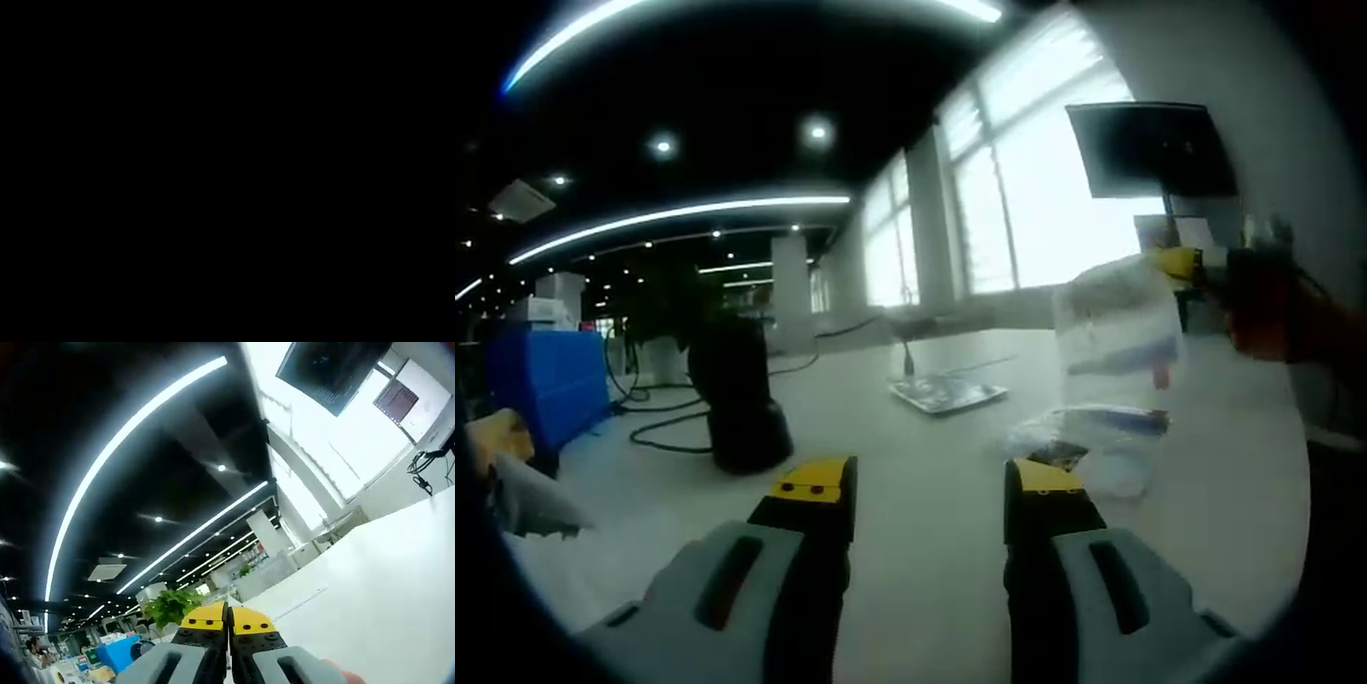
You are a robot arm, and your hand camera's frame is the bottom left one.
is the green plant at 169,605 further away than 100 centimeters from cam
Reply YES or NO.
NO
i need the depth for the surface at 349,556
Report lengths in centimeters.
approx. 48.0 centimeters
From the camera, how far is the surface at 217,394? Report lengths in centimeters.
approx. 187.3 centimeters
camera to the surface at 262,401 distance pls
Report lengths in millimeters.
approx. 1995 millimeters
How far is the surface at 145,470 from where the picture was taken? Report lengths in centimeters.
approx. 230.5 centimeters
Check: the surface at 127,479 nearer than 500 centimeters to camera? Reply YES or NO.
YES
